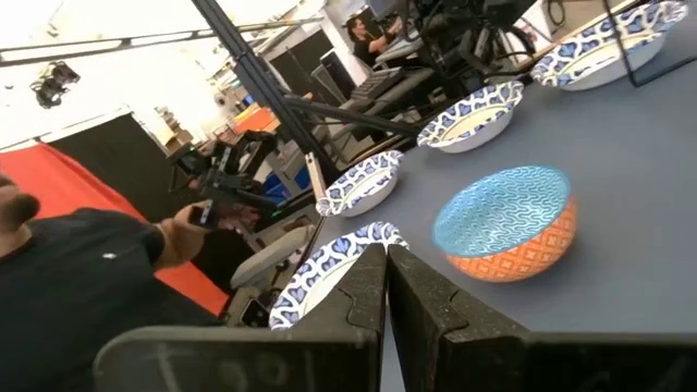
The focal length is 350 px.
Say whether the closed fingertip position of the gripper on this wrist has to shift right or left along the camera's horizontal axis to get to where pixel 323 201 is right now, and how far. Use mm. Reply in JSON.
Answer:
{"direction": "left", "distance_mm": 60}

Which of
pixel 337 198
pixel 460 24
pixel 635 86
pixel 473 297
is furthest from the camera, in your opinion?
pixel 337 198

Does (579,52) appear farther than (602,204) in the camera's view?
Yes

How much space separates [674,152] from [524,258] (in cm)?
19.1

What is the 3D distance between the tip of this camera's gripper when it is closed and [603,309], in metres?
0.215

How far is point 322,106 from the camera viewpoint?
0.789 metres

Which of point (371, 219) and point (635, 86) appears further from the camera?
point (371, 219)

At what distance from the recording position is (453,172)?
546 millimetres

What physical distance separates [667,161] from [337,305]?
0.378m

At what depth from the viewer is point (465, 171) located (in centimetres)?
52.4

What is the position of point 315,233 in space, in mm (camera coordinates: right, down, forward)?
(-69, 70, 686)

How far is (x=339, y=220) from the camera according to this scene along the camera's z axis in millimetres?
663

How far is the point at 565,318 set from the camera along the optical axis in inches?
9.79

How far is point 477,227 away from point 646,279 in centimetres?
13.4

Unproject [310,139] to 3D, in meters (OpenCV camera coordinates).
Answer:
(-0.091, -0.131, 0.803)

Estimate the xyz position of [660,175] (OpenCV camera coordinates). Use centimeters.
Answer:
(26.8, -1.9, 30.2)

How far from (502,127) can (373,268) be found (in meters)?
0.540

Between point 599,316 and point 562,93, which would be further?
point 562,93

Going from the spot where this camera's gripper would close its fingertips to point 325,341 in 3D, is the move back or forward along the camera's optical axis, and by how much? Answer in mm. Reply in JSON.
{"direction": "back", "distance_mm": 75}

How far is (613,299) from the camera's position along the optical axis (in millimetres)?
239

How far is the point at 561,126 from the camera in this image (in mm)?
465

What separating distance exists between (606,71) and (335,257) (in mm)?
449

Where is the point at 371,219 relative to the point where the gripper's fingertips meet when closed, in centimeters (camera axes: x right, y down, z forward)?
(2.4, 1.8, 47.5)

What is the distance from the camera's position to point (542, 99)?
570 millimetres

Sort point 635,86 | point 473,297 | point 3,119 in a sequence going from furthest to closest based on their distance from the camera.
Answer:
1. point 3,119
2. point 635,86
3. point 473,297

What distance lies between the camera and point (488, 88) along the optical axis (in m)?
0.626

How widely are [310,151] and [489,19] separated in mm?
454
